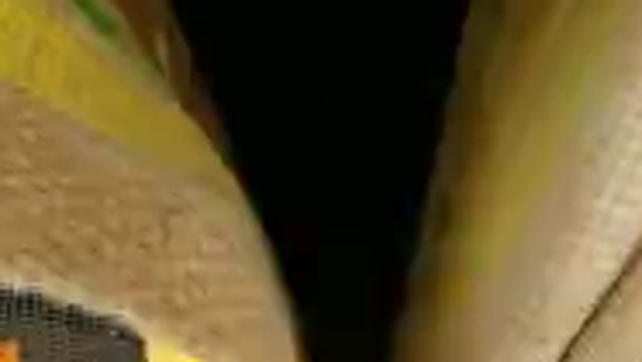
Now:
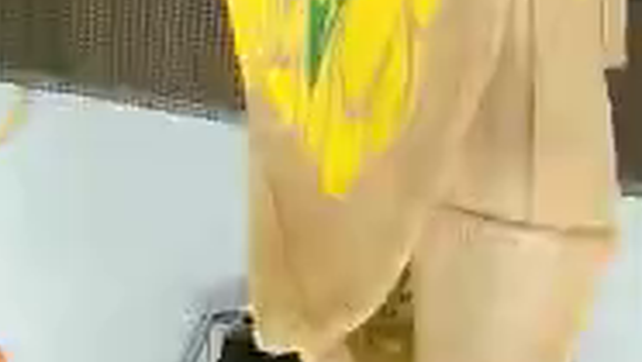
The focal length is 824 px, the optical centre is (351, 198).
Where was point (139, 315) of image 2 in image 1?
out of view
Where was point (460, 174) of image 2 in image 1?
out of view
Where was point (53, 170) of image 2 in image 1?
hidden
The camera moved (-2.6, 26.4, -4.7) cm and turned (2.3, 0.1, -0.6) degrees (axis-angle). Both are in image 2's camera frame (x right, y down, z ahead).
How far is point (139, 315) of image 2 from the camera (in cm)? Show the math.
Same point in image 1: out of view, so can't triangulate
Depth by eye ≈ 136.2 cm
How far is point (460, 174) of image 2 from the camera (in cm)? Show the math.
Same point in image 1: out of view, so can't triangulate
Depth by eye ≈ 27.0 cm
